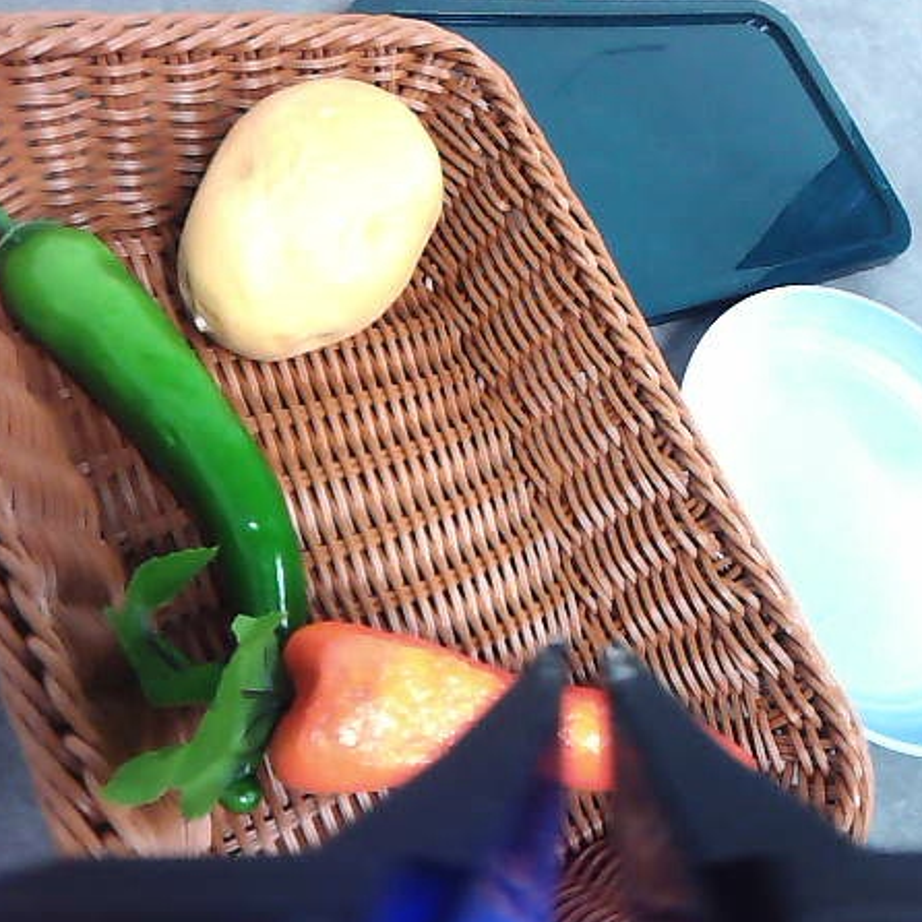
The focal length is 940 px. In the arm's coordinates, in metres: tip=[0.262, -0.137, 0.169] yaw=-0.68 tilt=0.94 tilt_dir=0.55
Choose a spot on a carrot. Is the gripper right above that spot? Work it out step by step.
Carrot: pixel (395, 710)
Where the gripper would land: (349, 832)
Offset right in the image ~ -0.004 m
Offset up in the image ~ 0.018 m
Image right, in the arm's axes = (cos(yaw), sin(yaw)) = (cos(-0.68), sin(-0.68)) = (0.778, -0.629)
Image up, in the arm's axes = (-sin(yaw), cos(yaw)) = (0.629, 0.778)
Move = offset right * image right + offset up * image up = -0.004 * (0.778, -0.629) + 0.018 * (0.629, 0.778) = (0.008, 0.017) m
Target = tip + move = (0.262, -0.137) + (0.008, 0.017) = (0.270, -0.120) m
Distance to move = sqrt(0.008**2 + 0.017**2) = 0.019 m
Lined up (within 0.02 m)? 0.019 < 0.02, so yes
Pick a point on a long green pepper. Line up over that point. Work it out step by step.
Long green pepper: pixel (147, 366)
Where the gripper would land: (349, 832)
Offset right in the image ~ -0.075 m
Offset up in the image ~ 0.104 m
Image right, in the arm's axes = (cos(yaw), sin(yaw)) = (cos(-0.68), sin(-0.68)) = (0.778, -0.629)
Image up, in the arm's axes = (-sin(yaw), cos(yaw)) = (0.629, 0.778)
Move = offset right * image right + offset up * image up = -0.075 * (0.778, -0.629) + 0.104 * (0.629, 0.778) = (0.007, 0.128) m
Target = tip + move = (0.262, -0.137) + (0.007, 0.128) = (0.269, -0.009) m
Distance to move = sqrt(0.007**2 + 0.128**2) = 0.128 m
Lined up before moving (within 0.02 m)? 0.128 >= 0.02, so no
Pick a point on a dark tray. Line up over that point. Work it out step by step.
Dark tray: pixel (705, 141)
Where the gripper would land: (349, 832)
Offset right in the image ~ 0.130 m
Offset up in the image ~ 0.323 m
Image right, in the arm's axes = (cos(yaw), sin(yaw)) = (cos(-0.68), sin(-0.68)) = (0.778, -0.629)
Image up, in the arm's axes = (-sin(yaw), cos(yaw)) = (0.629, 0.778)
Move = offset right * image right + offset up * image up = 0.130 * (0.778, -0.629) + 0.323 * (0.629, 0.778) = (0.304, 0.170) m
Target = tip + move = (0.262, -0.137) + (0.304, 0.170) = (0.566, 0.033) m
Distance to move = sqrt(0.304**2 + 0.170**2) = 0.348 m
Lined up before moving (within 0.02 m)? 0.348 >= 0.02, so no
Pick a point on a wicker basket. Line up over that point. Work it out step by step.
Wicker basket: pixel (532, 462)
Where the gripper would land: (349, 832)
Offset right in the image ~ 0.043 m
Offset up in the image ~ 0.120 m
Image right, in the arm's axes = (cos(yaw), sin(yaw)) = (cos(-0.68), sin(-0.68)) = (0.778, -0.629)
Image up, in the arm's axes = (-sin(yaw), cos(yaw)) = (0.629, 0.778)
Move = offset right * image right + offset up * image up = 0.043 * (0.778, -0.629) + 0.120 * (0.629, 0.778) = (0.109, 0.066) m
Target = tip + move = (0.262, -0.137) + (0.109, 0.066) = (0.371, -0.071) m
Distance to move = sqrt(0.109**2 + 0.066**2) = 0.127 m
Lined up before moving (within 0.02 m)? 0.127 >= 0.02, so no
